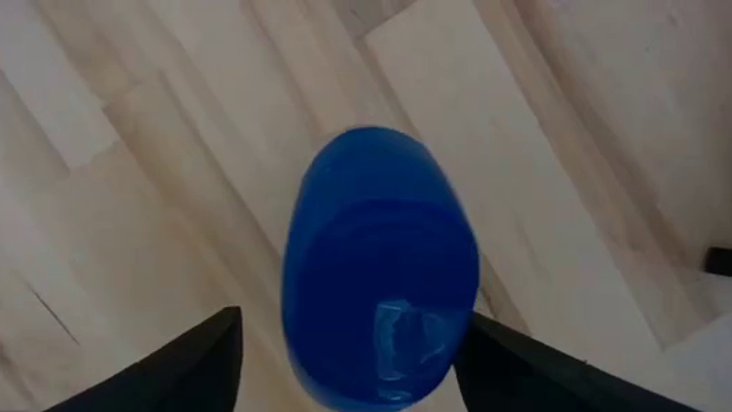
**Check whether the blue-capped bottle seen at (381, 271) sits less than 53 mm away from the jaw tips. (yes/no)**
Yes

